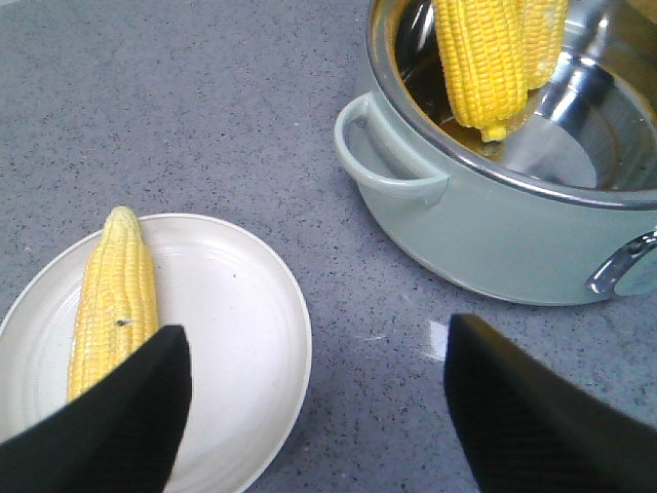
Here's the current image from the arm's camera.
depth at the surface at 98,274: 315 millimetres.
estimated depth of the surface at 480,435: 101 millimetres.
distance between the surface at 207,377 and the surface at 37,460: 267 millimetres.
the surface at 321,139 minus the surface at 58,362 depth: 110 millimetres.
point-to-point distance the surface at 58,362–the surface at 98,274: 65 millimetres.
closest between the surface at 207,377 and the surface at 37,460: The surface at 37,460.
distance camera to the surface at 300,368: 313 millimetres.
